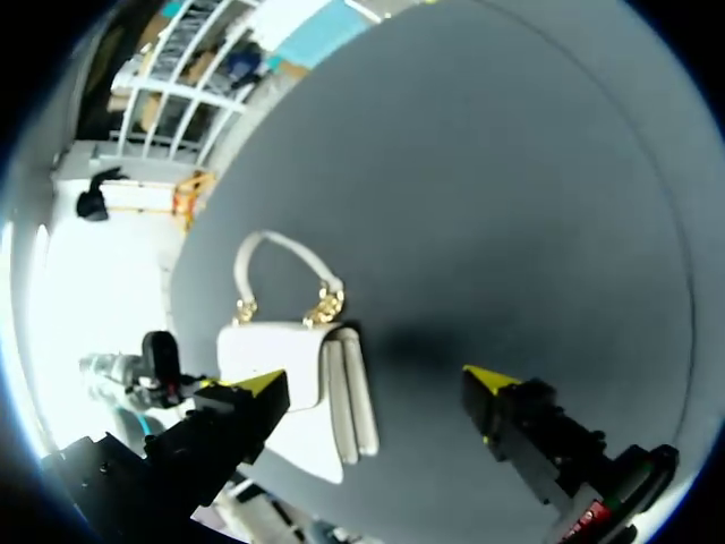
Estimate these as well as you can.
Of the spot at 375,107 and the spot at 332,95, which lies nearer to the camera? The spot at 375,107.
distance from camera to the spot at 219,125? 81.6 inches.
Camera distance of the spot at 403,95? 6.5 inches.
